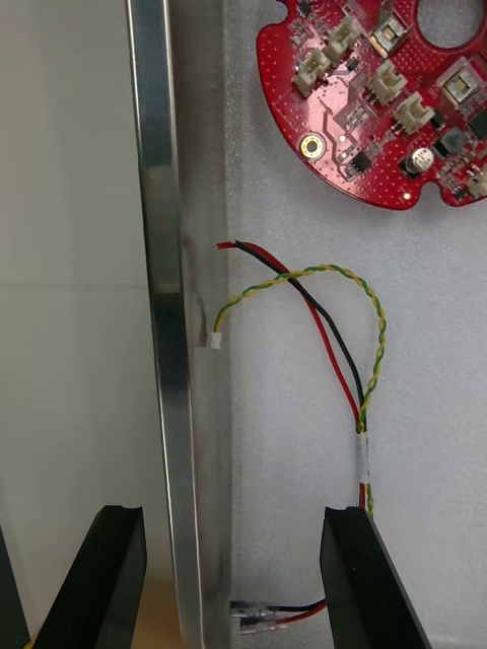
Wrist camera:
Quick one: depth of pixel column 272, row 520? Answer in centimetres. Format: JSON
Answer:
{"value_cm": 17.6}
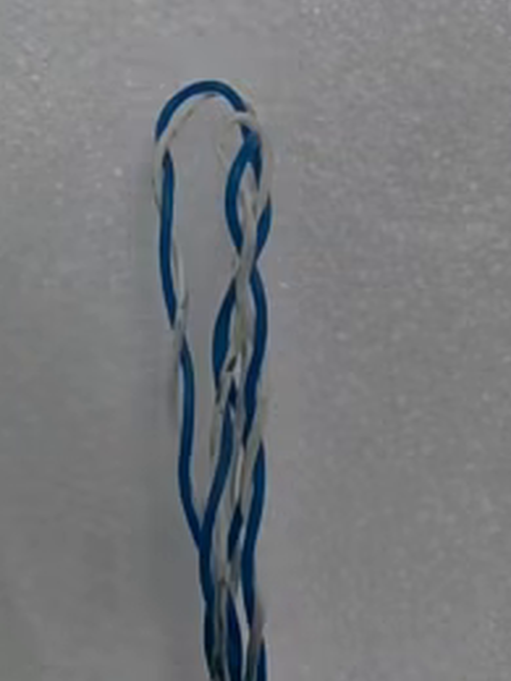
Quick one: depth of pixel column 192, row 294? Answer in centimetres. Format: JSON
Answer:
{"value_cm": 11.5}
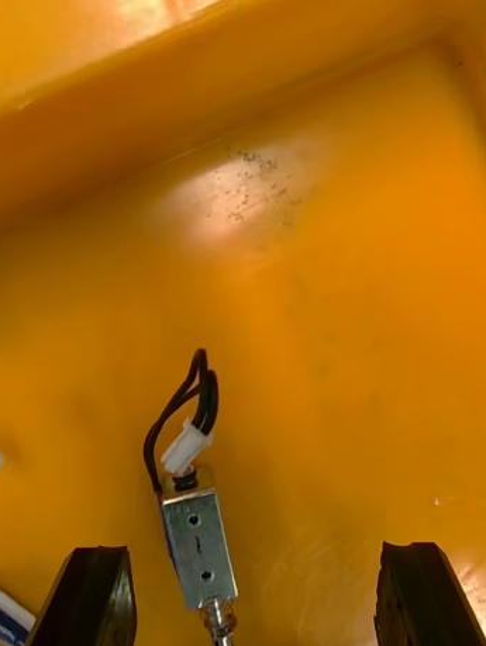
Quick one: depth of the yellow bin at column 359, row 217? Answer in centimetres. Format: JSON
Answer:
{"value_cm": 14.8}
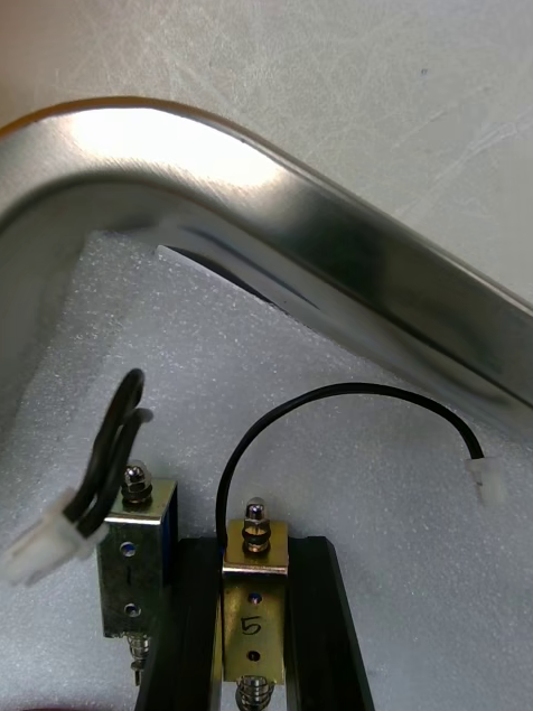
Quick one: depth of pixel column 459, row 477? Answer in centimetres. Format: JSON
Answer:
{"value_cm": 9.6}
